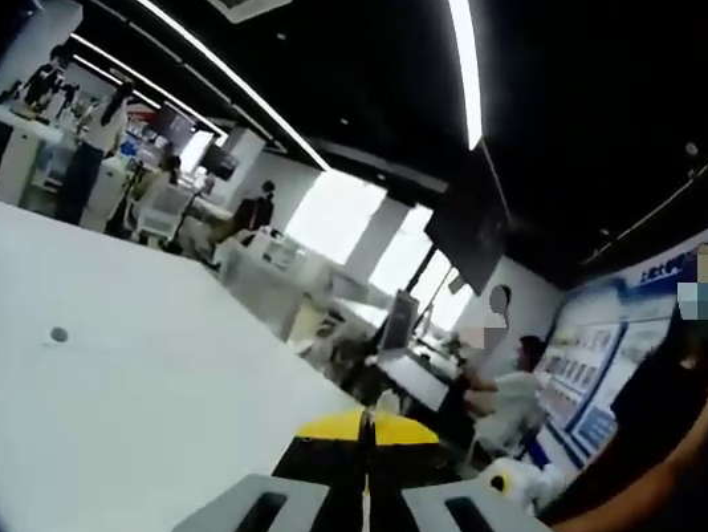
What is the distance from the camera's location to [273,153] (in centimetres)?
622.4

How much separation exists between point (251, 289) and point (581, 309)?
3735mm

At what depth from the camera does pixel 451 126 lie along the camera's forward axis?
9.123 feet

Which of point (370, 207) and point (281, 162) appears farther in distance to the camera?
point (281, 162)

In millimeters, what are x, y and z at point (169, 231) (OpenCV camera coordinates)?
(-1854, -366, 2358)

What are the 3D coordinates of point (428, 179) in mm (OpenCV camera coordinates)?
(1141, -1340, 4096)

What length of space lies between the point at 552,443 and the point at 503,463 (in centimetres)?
243.7

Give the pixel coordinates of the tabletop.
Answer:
(129, 398)

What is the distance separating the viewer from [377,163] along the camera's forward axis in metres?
4.350

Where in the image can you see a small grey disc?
(60,334)

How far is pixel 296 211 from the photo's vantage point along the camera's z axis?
225.21 inches

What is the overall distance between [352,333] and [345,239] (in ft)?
10.692

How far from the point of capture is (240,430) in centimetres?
39.7

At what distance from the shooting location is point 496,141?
2.425 meters

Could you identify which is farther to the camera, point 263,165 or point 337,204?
point 263,165

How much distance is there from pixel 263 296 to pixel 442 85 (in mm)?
2513

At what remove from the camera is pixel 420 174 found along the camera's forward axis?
4.151 meters

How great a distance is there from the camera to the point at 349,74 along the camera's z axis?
8.834 ft

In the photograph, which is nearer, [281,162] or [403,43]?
[403,43]
